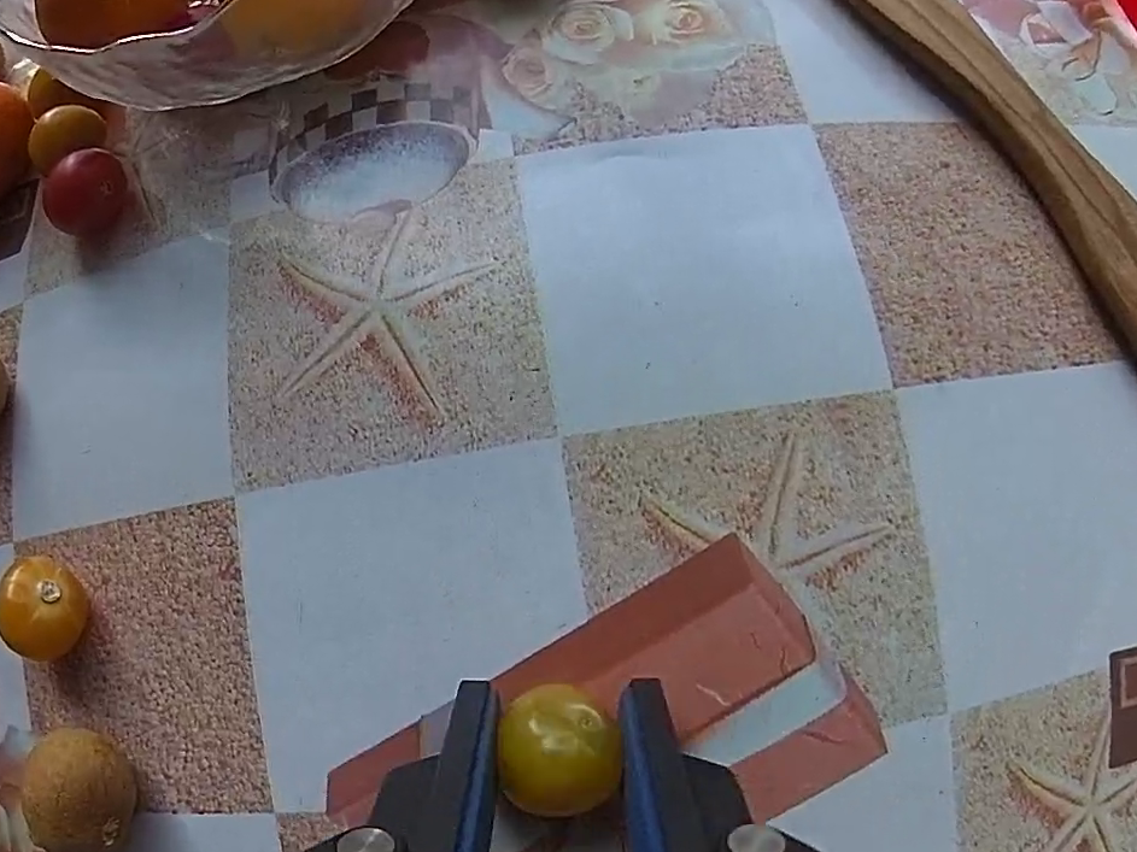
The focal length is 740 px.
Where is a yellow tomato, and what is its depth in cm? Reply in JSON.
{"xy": [562, 759], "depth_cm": 11.1}
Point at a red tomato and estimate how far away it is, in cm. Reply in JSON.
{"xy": [87, 188], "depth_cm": 13.6}
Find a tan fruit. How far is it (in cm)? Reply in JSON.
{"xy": [80, 787], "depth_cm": 11.3}
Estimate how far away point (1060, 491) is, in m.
0.127
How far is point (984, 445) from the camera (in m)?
0.130
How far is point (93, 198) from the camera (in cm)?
13.8
